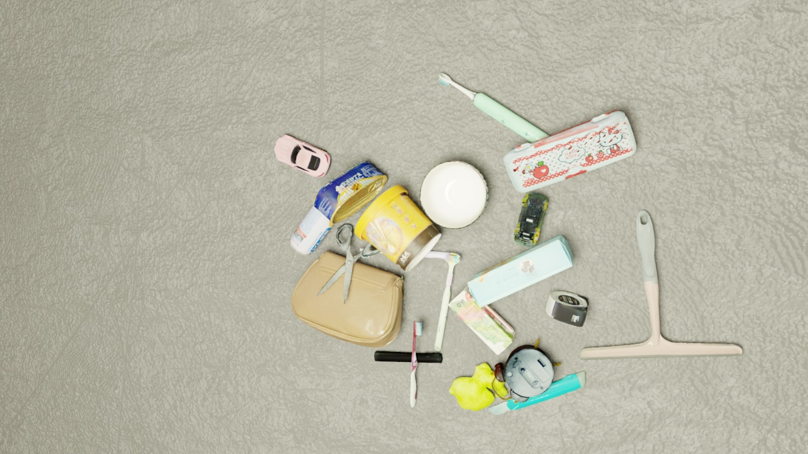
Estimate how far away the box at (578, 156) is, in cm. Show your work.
Opposite edges: (508, 175), (631, 129)
Physical size ≈ 21.2 cm
Size in pixels = √((631 - 508)² + (175 - 129)²) = 131 px
Focal length ≈ 580 px
Distance = focal length · physical size / size in pixels = 580 · 21.2 / 131 = 93.9 cm
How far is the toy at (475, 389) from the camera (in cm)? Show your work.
Opposite edges: (461, 407), (503, 381)
Physical size ≈ 8.8 cm
Size in pixels = √((503 - 461)² + (407 - 381)²) = 49 px
Distance = focal length · physical size / size in pixels = 580 · 8.8 / 49 = 104.2 cm
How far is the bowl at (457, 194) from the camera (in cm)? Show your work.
Opposite edges: (419, 195), (488, 195)
Physical size ≈ 11.8 cm
Size in pixels = 488 - 419 = 69 px
Distance = focal length · physical size / size in pixels = 580 · 11.8 / 69 = 99.2 cm
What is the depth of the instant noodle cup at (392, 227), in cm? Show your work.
Opposite edges: (371, 203), (425, 256)
Physical size ≈ 13.2 cm
Size in pixels = √((425 - 371)² + (256 - 203)²) = 76 px
Distance = focal length · physical size / size in pixels = 580 · 13.2 / 76 = 100.7 cm
